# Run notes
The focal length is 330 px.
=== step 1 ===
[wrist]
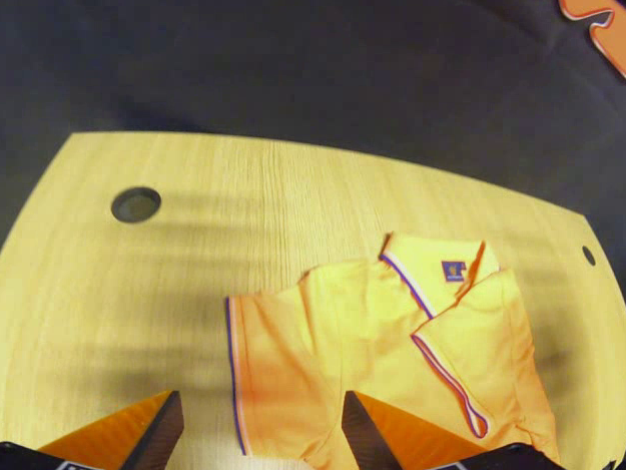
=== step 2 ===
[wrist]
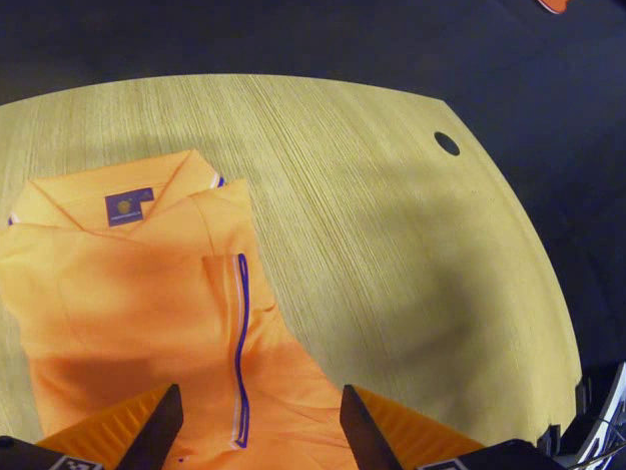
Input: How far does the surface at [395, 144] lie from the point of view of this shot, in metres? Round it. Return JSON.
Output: {"answer_m": 0.44}
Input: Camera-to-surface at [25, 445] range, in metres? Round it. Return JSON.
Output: {"answer_m": 0.05}
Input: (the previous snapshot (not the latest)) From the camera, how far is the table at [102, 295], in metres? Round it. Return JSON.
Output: {"answer_m": 0.24}
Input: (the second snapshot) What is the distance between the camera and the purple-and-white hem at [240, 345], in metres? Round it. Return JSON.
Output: {"answer_m": 0.21}
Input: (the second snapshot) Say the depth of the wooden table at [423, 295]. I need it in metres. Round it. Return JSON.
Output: {"answer_m": 0.32}
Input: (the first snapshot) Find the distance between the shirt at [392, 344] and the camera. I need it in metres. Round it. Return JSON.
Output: {"answer_m": 0.27}
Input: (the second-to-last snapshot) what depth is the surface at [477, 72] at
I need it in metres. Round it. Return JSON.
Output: {"answer_m": 0.31}
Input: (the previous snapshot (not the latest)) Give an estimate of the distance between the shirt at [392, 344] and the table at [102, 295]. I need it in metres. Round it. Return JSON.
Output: {"answer_m": 0.27}
